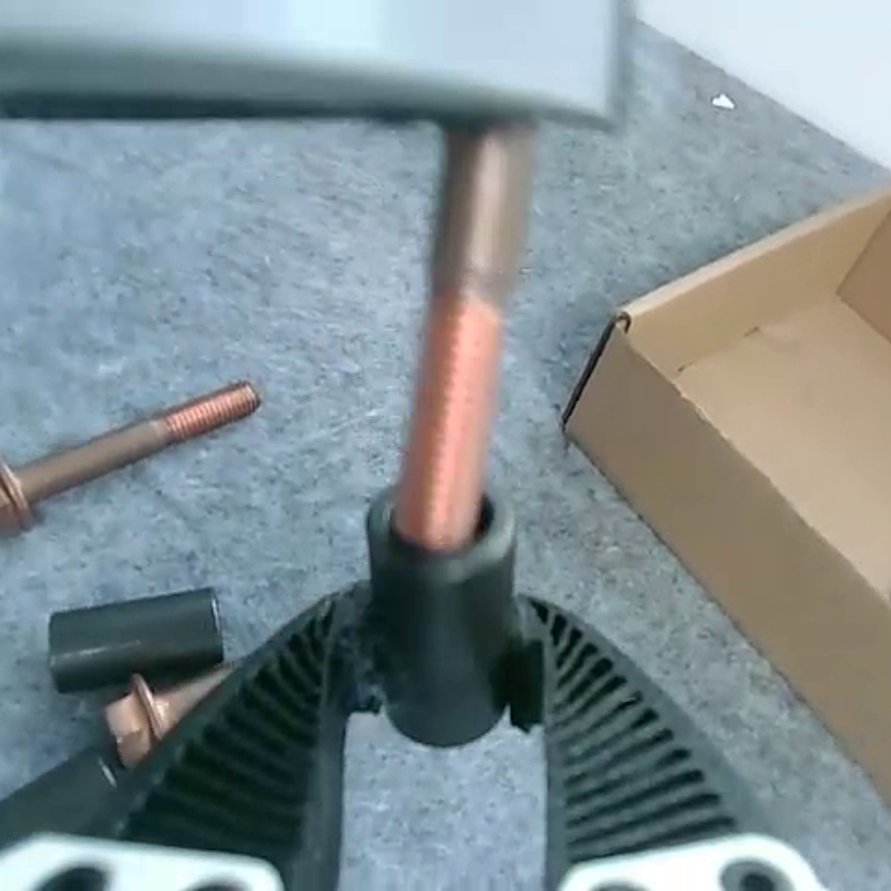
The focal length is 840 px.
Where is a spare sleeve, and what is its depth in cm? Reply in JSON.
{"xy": [136, 637], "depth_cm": 18.1}
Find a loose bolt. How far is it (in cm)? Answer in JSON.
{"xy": [103, 451], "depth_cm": 20.9}
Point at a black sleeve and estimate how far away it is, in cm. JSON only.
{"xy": [440, 594], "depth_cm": 9.7}
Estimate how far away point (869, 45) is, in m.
0.391
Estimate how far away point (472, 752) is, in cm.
19.7
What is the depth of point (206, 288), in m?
0.262
